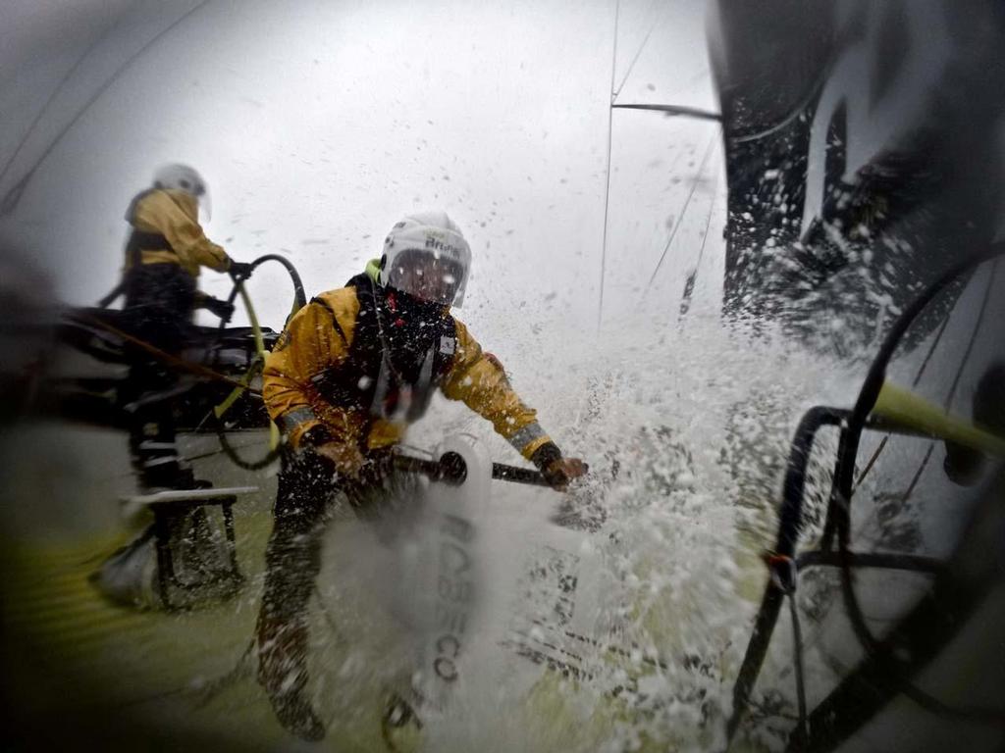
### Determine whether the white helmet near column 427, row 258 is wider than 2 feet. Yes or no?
No

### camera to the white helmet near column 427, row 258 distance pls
6.9 feet

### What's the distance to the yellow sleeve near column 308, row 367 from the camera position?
7.2 feet

